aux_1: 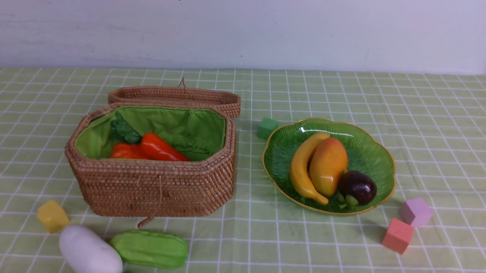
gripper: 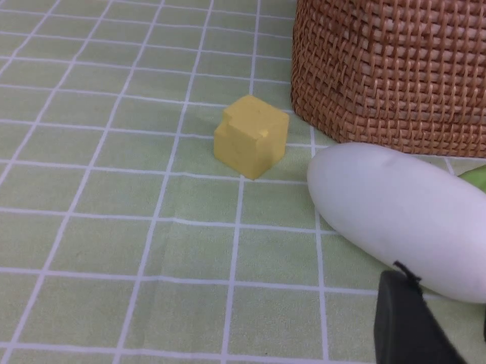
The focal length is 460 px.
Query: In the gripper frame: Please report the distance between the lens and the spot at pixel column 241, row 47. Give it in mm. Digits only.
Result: 410
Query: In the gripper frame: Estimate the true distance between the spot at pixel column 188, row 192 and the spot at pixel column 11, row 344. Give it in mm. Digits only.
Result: 118
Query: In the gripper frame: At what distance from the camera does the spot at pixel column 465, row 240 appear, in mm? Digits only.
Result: 198
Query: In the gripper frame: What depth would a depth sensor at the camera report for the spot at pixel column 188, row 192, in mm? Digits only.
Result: 279
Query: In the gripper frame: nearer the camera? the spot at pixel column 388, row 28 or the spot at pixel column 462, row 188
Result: spot at pixel column 462, row 188
